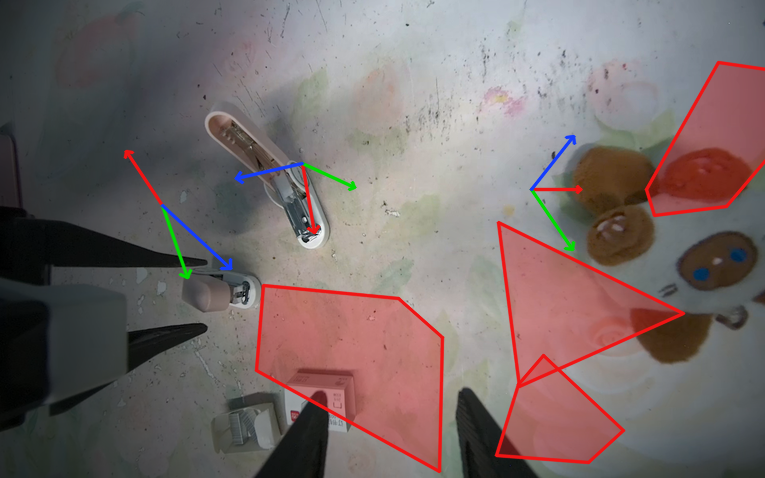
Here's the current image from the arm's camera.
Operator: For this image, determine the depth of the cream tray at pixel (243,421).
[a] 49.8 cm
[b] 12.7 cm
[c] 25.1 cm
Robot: [c]
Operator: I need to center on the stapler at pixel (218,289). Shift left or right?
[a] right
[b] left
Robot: [b]
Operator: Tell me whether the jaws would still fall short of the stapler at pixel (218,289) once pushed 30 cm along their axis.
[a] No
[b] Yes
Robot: [a]
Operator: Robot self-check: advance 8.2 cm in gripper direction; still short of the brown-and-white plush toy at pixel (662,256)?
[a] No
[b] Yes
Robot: [a]
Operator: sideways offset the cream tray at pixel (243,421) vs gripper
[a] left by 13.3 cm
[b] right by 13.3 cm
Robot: [a]
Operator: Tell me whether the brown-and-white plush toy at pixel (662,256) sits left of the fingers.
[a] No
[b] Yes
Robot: [a]
